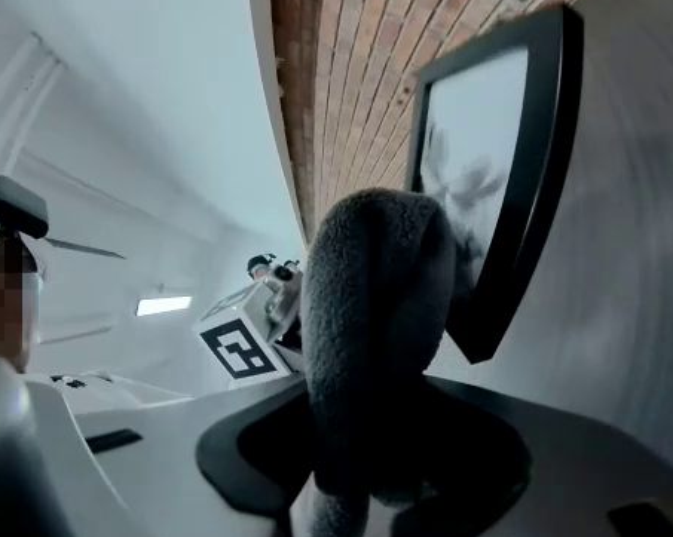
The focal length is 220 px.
Between point [352, 341] and point [174, 281], the greater distance from the camera belongs to point [174, 281].
From the look of it, point [204, 189] is 2.26 m from the camera.
In this photo, of point [184, 266] and point [247, 205], the more distant one is point [184, 266].
In the depth comparison of point [437, 318] and point [321, 73], the closer one is point [437, 318].
The Euclidean distance from point [321, 73] to point [174, 281] measures 3.54 m.
